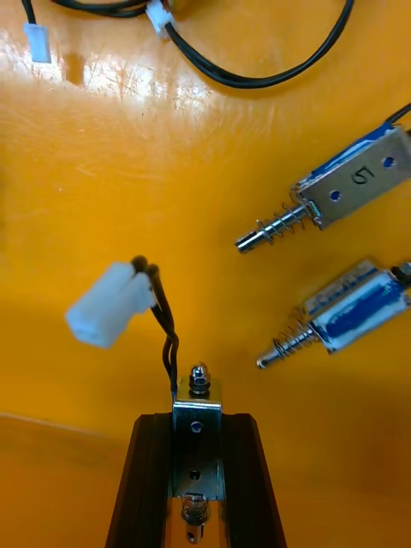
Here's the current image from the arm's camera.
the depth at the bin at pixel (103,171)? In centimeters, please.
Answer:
10.8 centimeters
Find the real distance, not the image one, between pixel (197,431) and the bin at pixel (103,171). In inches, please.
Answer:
3.3 inches
